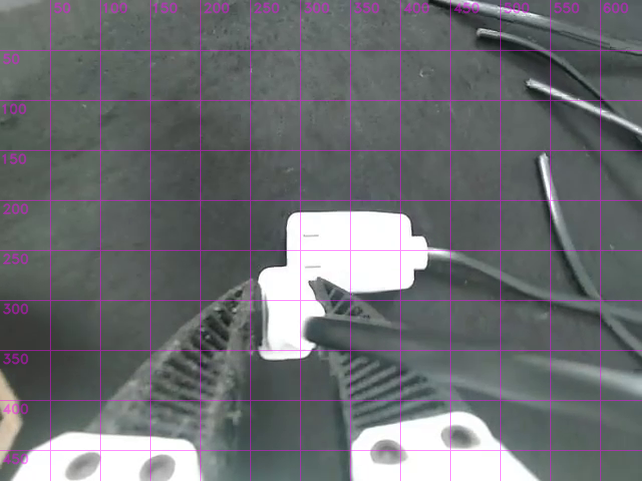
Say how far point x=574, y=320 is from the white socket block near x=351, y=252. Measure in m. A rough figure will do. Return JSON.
{"answer_m": 0.11}
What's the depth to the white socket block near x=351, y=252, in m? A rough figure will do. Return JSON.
{"answer_m": 0.17}
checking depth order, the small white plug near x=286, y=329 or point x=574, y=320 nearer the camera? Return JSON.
{"answer": "small white plug near x=286, y=329"}
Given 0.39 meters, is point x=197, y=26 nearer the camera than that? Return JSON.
{"answer": true}
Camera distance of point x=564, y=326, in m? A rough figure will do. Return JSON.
{"answer_m": 0.20}
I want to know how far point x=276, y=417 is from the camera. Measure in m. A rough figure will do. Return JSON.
{"answer_m": 0.18}
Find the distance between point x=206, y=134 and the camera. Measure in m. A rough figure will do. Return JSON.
{"answer_m": 0.19}
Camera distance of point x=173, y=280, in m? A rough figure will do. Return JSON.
{"answer_m": 0.18}
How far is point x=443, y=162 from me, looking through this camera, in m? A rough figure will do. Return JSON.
{"answer_m": 0.20}
